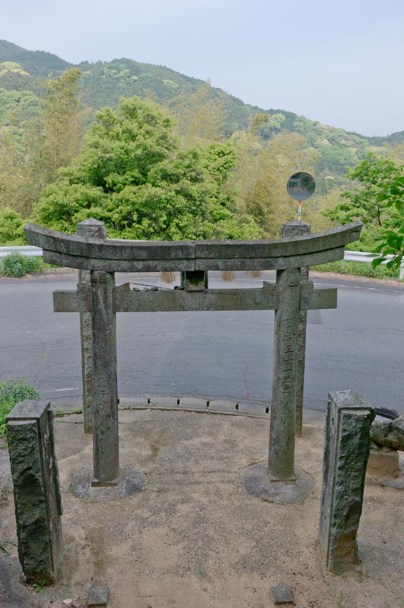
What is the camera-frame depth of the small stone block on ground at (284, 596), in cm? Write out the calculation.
Edge pixels: (272, 595), (293, 595)
Actual size across the view ≈ 14.5 cm
Size in pixels = 293 - 272 = 21 px
Focal length ≈ 500 px
Depth = focal length * actual size / size in pixels = 500 * 14.5 / 21 = 345.2 cm
